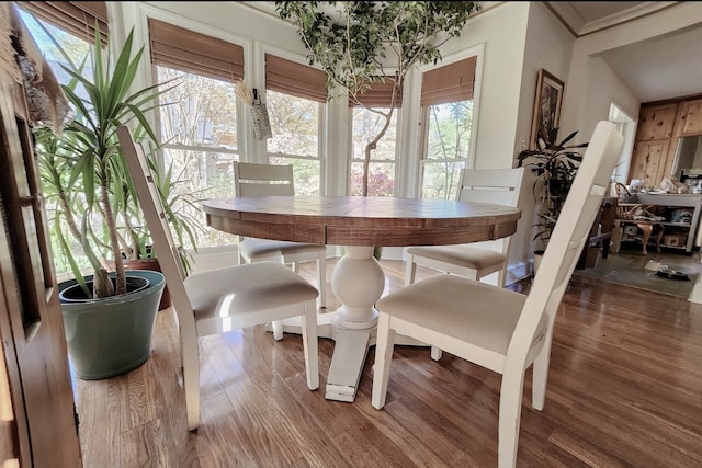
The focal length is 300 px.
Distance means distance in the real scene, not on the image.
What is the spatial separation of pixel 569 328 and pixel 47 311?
2283 mm

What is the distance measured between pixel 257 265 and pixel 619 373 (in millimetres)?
1705

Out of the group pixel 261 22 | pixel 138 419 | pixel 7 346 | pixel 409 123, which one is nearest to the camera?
pixel 261 22

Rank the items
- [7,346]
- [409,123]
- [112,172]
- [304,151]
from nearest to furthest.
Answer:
[7,346]
[112,172]
[409,123]
[304,151]

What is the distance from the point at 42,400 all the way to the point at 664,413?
1854mm

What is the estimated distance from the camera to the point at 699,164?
11.2 feet

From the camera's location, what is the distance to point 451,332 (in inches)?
33.2

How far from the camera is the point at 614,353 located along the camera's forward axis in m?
1.53

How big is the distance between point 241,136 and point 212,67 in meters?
1.58

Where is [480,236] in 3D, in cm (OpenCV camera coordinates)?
(39, 1, 90)

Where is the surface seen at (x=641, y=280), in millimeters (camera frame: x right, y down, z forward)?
(2614, 415, 2701)

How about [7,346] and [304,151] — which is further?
[304,151]

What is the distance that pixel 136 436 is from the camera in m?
0.95

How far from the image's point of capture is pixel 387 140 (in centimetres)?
259

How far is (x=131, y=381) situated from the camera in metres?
1.21

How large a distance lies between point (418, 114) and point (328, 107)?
3.59 ft

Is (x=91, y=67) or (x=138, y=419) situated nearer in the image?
(x=91, y=67)

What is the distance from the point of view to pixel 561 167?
2.35m

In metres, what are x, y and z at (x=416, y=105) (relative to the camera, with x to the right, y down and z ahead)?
(0.36, -0.71, 1.66)

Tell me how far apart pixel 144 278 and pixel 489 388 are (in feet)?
5.39

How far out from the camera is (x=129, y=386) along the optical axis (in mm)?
1183

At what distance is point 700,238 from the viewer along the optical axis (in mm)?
3268
